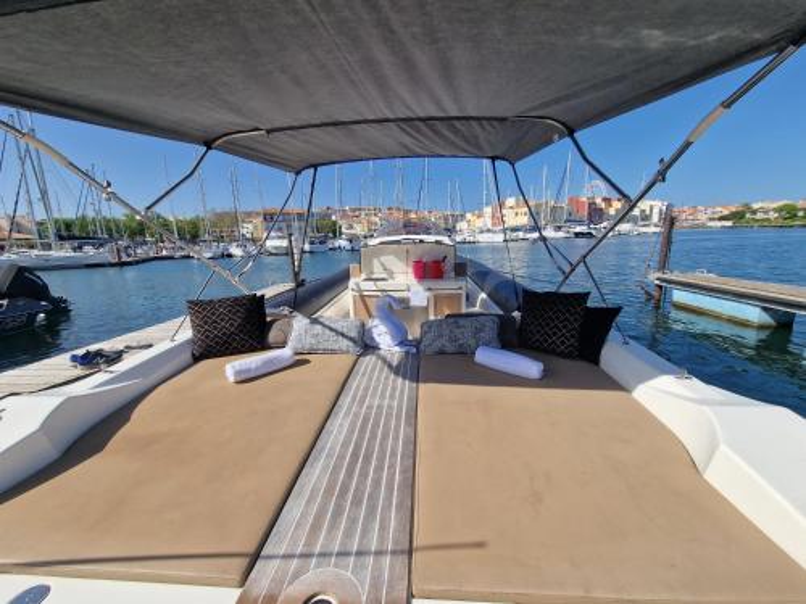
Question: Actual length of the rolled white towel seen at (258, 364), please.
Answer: 0.38 metres.

